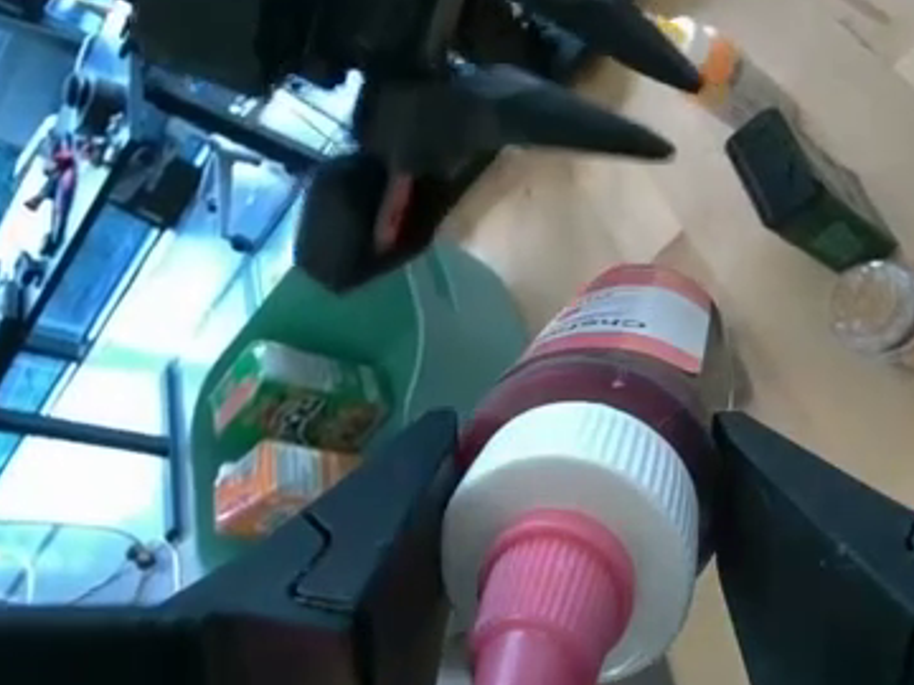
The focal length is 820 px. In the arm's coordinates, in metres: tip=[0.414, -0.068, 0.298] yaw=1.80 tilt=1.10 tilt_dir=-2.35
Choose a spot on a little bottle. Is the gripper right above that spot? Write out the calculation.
Little bottle: pixel (610, 336)
Going straight down, the gripper lands at: (578, 447)
Error right in the picture ≈ 0.007 m
Error up in the picture ≈ 0.014 m
Picture right, in the arm's axes = (cos(yaw), sin(yaw)) = (cos(1.80), sin(1.80)) = (-0.227, 0.974)
Picture up, in the arm's axes = (-sin(yaw), cos(yaw)) = (-0.974, -0.227)
Move = error right × picture right + error up × picture up = 0.007 × (-0.227, 0.974) + 0.014 × (-0.974, -0.227) = (-0.015, 0.004) m
New position = tip + move = (0.414, -0.068) + (-0.015, 0.004) = (0.399, -0.064) m
Length of the move = √((-0.015)² + 0.004²) = 0.016 m
Lined up (within 0.02 m)? 0.016 < 0.02, so yes
